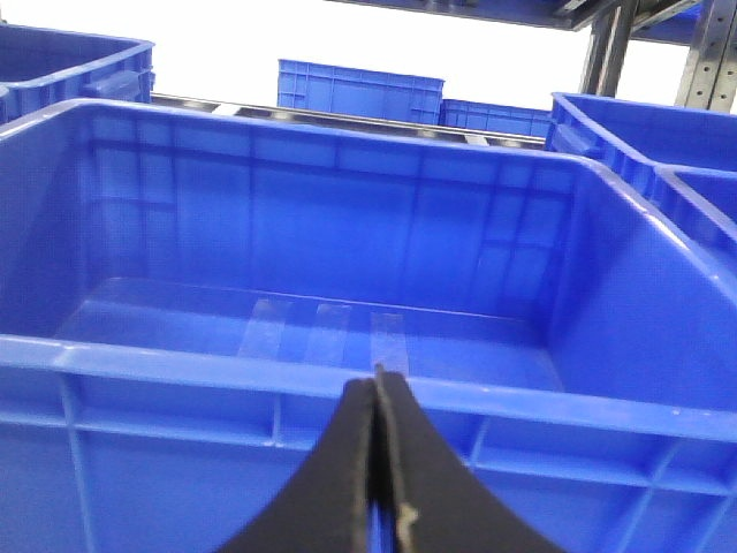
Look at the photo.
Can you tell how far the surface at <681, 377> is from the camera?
0.31 metres.
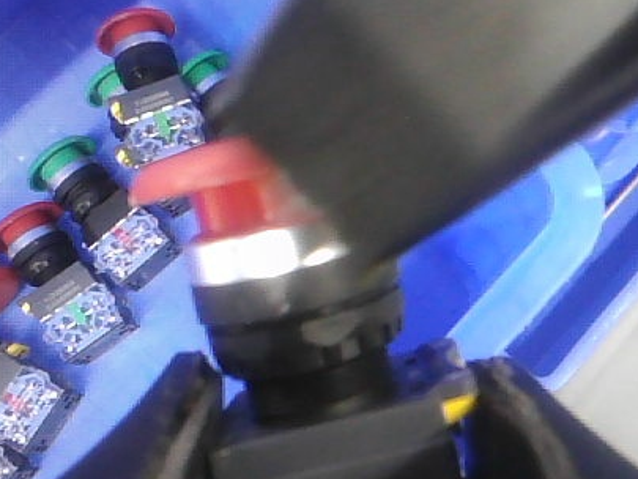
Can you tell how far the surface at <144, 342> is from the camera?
0.39 metres.
